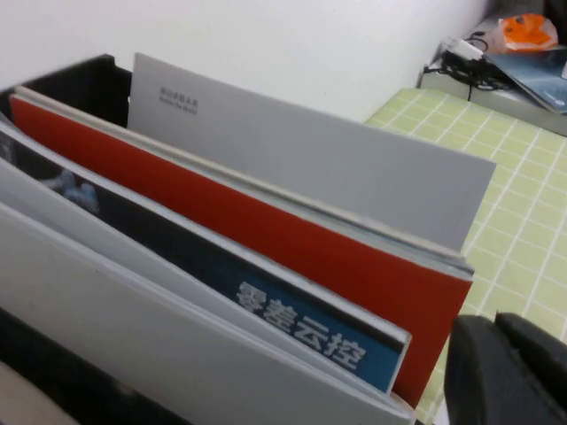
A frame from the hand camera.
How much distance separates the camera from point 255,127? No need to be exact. 276 mm
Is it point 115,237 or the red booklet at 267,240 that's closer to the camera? point 115,237
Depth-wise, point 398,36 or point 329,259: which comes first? point 329,259
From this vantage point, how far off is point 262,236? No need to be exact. 193 mm
